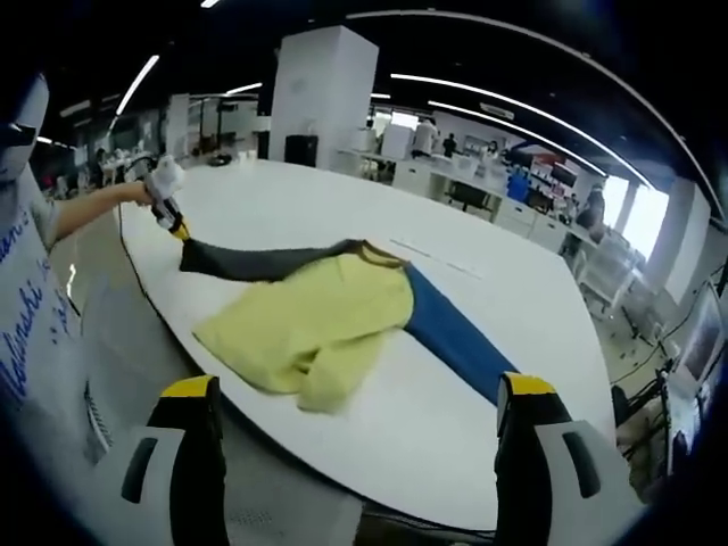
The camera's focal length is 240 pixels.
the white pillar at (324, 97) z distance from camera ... 2.38m.
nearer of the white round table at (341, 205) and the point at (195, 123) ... The white round table at (341, 205).
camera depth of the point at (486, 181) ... 2.14m.
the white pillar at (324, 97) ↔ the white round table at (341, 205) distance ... 2.47m.
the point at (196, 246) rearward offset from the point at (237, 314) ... 0.08m.
